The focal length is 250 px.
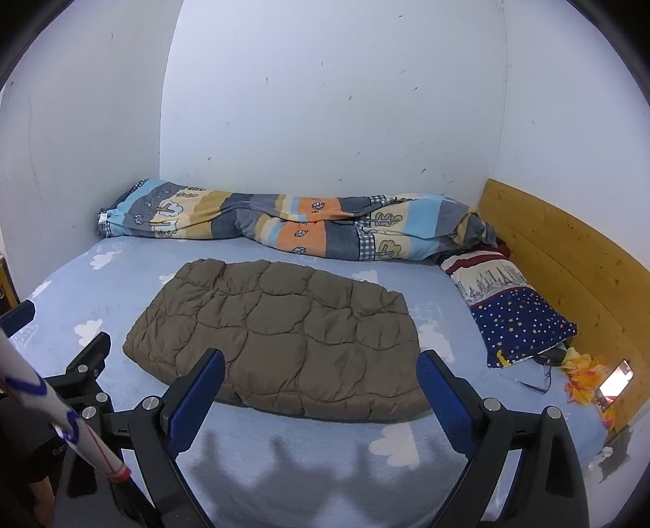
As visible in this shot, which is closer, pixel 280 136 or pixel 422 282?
pixel 422 282

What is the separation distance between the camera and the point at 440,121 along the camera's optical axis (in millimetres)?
1001

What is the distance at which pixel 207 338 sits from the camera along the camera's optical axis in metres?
0.363

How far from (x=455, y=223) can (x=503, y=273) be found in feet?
0.840

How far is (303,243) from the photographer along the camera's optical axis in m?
0.844

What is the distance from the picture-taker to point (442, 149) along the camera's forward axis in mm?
1083

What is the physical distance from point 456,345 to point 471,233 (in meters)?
0.467

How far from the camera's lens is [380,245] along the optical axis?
0.855 m

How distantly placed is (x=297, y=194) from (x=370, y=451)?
3.948 ft

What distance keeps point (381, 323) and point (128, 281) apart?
0.714 m

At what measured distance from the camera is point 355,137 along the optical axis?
109.9cm

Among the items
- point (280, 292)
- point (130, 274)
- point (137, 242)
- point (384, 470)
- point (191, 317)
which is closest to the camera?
point (384, 470)

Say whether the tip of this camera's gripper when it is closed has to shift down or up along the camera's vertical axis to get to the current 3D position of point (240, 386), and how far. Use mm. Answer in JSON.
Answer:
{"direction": "down", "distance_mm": 115}

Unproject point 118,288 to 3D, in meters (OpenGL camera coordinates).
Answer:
(-0.587, -0.024, -0.552)

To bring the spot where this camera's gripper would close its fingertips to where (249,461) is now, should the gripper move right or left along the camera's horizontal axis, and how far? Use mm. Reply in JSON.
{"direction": "left", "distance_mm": 105}

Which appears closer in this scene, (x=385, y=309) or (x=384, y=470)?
(x=384, y=470)

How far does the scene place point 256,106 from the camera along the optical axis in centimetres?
101.9

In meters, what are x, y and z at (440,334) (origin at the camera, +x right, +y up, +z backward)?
(0.306, -0.138, -0.580)

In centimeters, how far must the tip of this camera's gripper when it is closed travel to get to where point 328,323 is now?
29.7

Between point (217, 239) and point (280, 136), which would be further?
point (280, 136)

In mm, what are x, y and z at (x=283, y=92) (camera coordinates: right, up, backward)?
(-184, 939, -978)

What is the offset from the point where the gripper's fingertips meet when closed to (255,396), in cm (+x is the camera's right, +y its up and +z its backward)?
(-9.6, -13.2, -20.1)

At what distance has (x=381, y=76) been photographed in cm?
90.5

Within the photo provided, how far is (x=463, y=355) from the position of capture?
52.2 cm

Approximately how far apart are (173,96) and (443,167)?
1.578 metres

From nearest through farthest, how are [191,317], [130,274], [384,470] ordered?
1. [384,470]
2. [191,317]
3. [130,274]

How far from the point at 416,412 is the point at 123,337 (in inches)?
23.74
